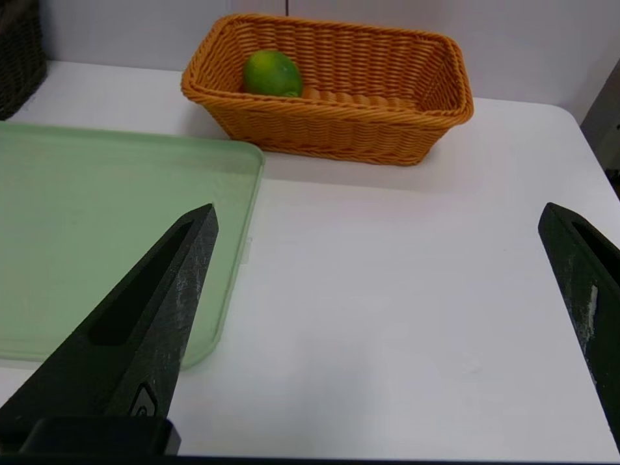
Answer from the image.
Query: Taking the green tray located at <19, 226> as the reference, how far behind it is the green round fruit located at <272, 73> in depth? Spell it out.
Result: Six centimetres.
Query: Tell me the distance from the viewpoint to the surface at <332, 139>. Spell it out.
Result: Forty-six centimetres.
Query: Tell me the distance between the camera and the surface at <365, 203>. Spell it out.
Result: Forty-four centimetres.
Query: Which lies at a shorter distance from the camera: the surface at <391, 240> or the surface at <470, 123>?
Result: The surface at <391, 240>.
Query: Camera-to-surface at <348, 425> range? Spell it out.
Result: Thirty centimetres.
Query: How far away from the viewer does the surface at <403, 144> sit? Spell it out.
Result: Forty-four centimetres.
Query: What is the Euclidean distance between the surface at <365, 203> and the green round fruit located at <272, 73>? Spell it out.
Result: Eighteen centimetres.
